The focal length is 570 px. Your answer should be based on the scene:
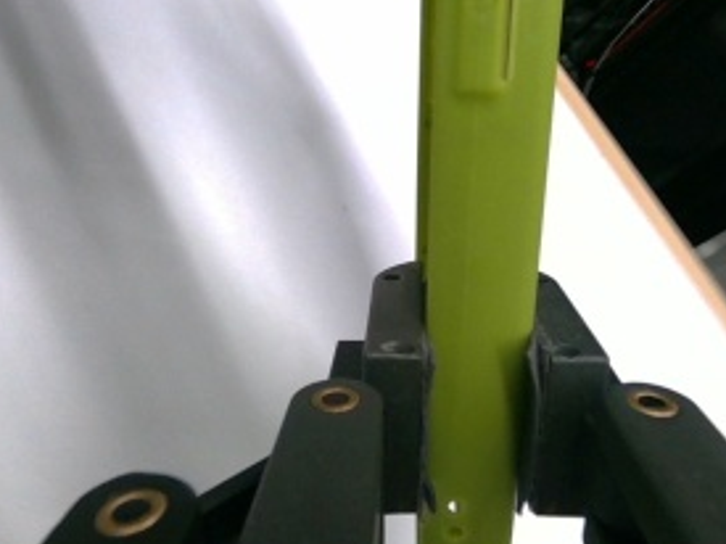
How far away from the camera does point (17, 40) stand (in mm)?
168

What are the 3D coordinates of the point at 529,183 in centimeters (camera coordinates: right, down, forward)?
(2.2, -1.2, 7.4)

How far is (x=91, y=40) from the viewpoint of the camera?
0.18 metres

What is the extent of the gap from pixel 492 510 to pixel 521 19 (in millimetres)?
69

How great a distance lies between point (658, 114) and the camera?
1296 millimetres

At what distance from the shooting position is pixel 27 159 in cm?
15.2

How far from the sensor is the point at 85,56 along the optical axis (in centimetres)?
17.8

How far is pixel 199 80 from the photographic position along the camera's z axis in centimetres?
20.0

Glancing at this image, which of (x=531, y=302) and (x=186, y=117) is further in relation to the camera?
(x=186, y=117)

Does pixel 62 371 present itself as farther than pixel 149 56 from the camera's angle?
No

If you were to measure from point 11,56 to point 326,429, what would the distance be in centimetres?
15.6

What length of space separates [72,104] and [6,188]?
0.116 ft

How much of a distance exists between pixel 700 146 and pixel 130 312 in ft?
4.58

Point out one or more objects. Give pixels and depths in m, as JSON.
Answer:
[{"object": "case", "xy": [487, 149], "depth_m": 0.073}]

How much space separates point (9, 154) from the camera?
0.15 meters

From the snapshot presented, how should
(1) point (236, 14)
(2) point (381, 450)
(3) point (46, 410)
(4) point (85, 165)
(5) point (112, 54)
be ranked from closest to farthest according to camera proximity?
(2) point (381, 450) < (3) point (46, 410) < (4) point (85, 165) < (5) point (112, 54) < (1) point (236, 14)

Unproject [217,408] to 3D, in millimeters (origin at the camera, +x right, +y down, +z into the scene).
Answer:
(-36, 34, 148)

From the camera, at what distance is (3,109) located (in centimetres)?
15.5
